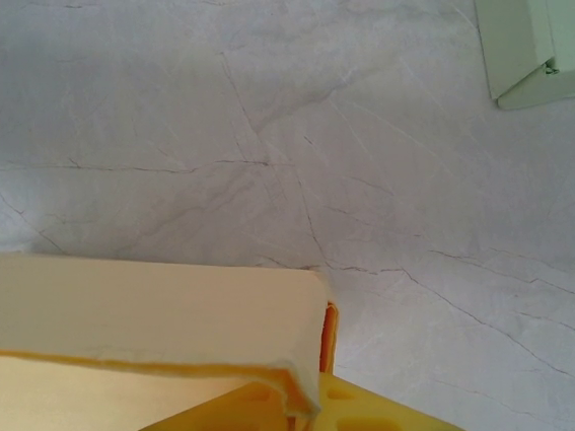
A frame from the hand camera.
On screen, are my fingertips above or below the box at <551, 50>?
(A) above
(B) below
(B)
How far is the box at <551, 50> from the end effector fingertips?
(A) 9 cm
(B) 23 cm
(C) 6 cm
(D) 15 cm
(D)
